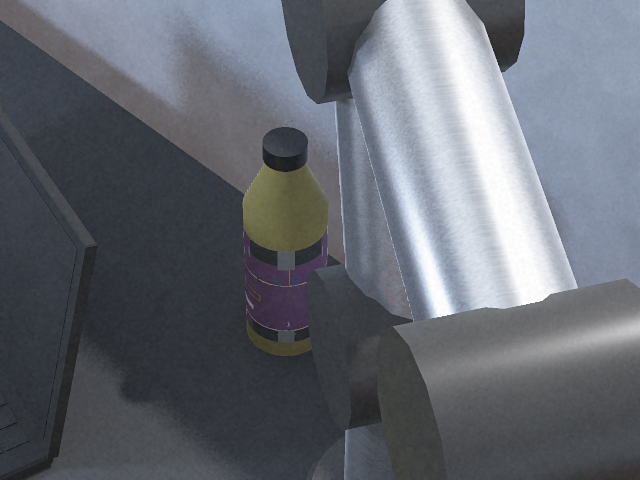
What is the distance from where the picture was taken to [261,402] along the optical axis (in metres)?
1.06

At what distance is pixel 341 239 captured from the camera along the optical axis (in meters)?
1.29

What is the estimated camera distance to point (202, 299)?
1133 millimetres

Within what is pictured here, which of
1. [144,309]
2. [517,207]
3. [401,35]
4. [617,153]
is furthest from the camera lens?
[144,309]

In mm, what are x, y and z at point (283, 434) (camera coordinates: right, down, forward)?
(-25, 135, 1044)

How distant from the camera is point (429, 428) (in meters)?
0.57

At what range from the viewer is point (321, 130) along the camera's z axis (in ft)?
4.03

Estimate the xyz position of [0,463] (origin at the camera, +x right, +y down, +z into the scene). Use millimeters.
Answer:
(-214, 150, 1008)

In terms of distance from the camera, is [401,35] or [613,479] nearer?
[613,479]

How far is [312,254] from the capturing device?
1.03 metres

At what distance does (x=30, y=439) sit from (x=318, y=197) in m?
0.26

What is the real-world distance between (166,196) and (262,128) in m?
0.12

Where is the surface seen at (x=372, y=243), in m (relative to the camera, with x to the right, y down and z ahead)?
(0.028, 0.002, 0.797)

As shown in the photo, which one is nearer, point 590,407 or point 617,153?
point 590,407

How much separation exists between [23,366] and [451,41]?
1.492ft

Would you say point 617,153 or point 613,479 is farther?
point 617,153

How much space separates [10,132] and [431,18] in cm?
37.7

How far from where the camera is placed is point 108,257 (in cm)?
116.3

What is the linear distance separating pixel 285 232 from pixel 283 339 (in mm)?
108

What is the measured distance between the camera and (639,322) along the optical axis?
1.925ft

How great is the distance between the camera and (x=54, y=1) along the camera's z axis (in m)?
1.45

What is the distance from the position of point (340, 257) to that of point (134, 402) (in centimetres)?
30.3

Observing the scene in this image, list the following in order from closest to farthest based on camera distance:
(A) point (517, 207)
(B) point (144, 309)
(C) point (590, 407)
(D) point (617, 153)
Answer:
(C) point (590, 407) < (A) point (517, 207) < (D) point (617, 153) < (B) point (144, 309)
